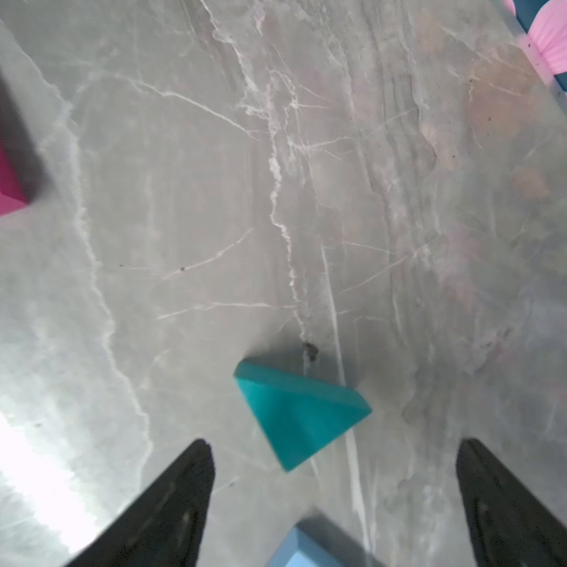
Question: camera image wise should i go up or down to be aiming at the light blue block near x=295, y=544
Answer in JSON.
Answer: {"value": "down"}

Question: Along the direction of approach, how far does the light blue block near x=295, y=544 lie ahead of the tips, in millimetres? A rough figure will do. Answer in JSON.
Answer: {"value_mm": 14}

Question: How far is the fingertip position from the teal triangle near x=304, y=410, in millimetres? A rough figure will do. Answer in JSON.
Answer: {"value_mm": 33}

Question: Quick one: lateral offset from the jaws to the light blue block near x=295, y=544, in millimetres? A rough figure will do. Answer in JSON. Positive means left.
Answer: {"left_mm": 15}

